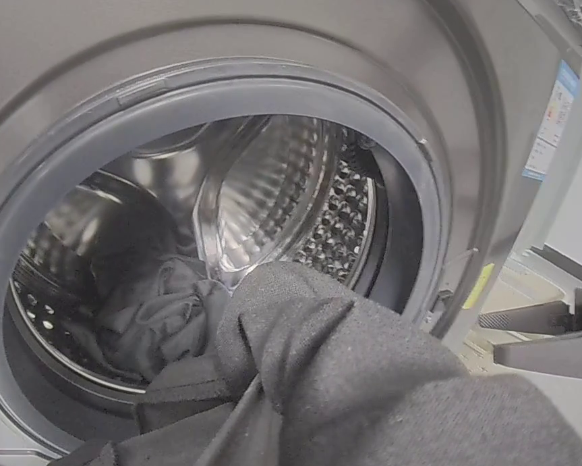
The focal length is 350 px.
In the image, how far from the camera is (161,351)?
33.5 centimetres

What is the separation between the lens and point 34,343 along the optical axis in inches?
8.62

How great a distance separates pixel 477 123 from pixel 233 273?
0.418 meters

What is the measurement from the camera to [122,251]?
17.50 inches

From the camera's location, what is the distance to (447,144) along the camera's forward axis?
218 mm

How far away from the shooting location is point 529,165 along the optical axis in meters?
0.276

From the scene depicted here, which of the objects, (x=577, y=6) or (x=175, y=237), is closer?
(x=577, y=6)

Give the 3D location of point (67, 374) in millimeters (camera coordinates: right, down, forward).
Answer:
(-177, 117, 245)

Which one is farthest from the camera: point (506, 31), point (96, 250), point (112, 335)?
point (96, 250)

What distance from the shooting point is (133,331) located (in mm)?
345

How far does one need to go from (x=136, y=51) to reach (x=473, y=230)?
28.6 centimetres

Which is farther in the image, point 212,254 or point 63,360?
point 212,254

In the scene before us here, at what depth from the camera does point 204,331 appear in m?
0.347

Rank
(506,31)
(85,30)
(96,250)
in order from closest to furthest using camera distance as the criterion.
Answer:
(85,30) < (506,31) < (96,250)

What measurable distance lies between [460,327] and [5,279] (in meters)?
0.403

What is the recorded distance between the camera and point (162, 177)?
421 millimetres

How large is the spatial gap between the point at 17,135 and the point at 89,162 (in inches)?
1.17

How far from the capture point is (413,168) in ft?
0.672

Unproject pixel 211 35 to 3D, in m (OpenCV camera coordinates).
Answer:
(-0.032, -0.077, 0.122)

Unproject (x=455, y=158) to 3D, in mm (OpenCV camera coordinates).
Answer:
(116, -51, 229)

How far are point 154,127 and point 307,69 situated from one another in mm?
70

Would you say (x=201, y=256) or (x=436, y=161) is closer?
(x=436, y=161)

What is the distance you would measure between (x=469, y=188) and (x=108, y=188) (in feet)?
1.309
